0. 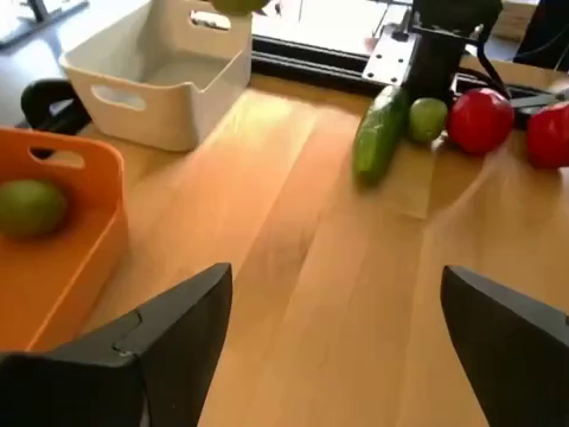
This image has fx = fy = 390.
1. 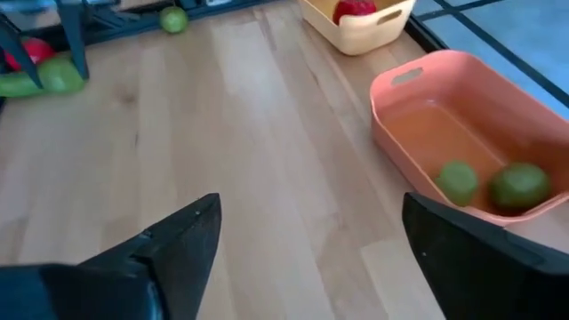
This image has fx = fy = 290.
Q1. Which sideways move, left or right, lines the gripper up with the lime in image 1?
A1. right

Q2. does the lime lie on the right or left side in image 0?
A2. left

